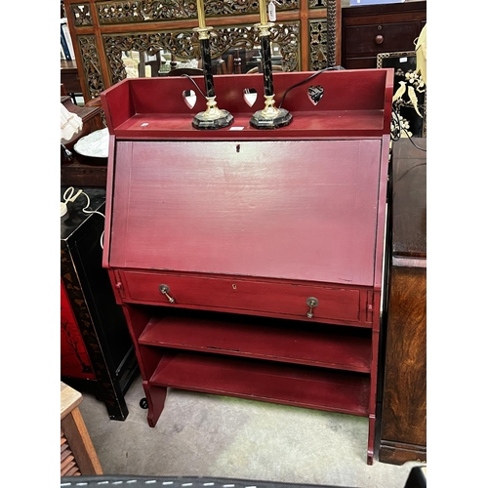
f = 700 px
Actual length of the bureau shelf at pixel <262, 340>, please.
[A] 0.08 m
[B] 0.37 m
[C] 0.18 m
[D] 0.77 m
D

Could a parallel gripper set to 1.2 m close around the red painted bureau at pixel <251, 239>?
[A] Yes
[B] No
A

real length of the bureau drawer at pixel <247, 295>?
[A] 0.75 m
[B] 1.07 m
[C] 0.53 m
[D] 1.53 m
A

Estimate the true distance between the bureau drawer at pixel <247, 295> and the bureau shelf at pixel <262, 340>.
[A] 0.30 m
[B] 0.42 m
[C] 0.59 m
A

